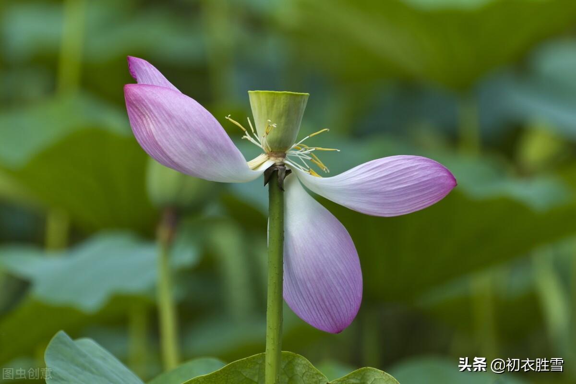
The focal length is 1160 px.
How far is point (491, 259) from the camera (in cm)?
125.7
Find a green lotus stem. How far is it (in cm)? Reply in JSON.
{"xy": [167, 292], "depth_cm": 97.4}
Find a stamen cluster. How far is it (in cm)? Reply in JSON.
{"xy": [287, 156], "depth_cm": 62.1}
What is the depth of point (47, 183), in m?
1.36
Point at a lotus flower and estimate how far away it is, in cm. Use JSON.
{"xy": [303, 218], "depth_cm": 62.3}
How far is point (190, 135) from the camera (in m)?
0.58
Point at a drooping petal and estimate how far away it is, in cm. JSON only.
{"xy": [386, 185], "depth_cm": 60.6}
